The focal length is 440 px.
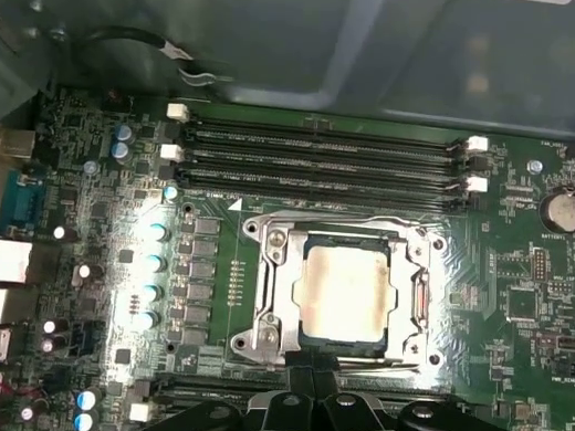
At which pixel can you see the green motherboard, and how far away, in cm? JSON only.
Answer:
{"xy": [506, 307], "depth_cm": 22.4}

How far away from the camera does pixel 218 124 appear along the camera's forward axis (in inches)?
8.81

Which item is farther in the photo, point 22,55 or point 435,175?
point 435,175

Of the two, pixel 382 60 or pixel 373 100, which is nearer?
pixel 382 60

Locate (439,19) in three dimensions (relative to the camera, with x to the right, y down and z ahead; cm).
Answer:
(5.2, -6.7, 14.7)

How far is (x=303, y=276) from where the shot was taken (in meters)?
0.212

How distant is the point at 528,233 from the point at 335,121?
11.8 centimetres

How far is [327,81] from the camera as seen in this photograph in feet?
0.665

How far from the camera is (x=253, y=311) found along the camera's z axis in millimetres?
214

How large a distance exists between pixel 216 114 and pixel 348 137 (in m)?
0.070

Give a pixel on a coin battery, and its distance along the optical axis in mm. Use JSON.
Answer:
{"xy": [562, 209], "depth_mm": 227}

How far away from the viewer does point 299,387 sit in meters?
0.130

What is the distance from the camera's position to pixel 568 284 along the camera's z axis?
22.8 cm

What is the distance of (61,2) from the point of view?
0.155 m

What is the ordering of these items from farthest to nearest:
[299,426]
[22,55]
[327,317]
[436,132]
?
[436,132] → [327,317] → [22,55] → [299,426]

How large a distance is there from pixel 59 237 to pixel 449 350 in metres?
0.196

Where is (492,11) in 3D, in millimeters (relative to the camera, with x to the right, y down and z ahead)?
(67, -67, 140)

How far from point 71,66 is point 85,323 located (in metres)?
0.118

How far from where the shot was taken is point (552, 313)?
8.87 inches

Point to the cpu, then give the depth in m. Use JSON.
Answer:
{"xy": [346, 298], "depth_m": 0.210}
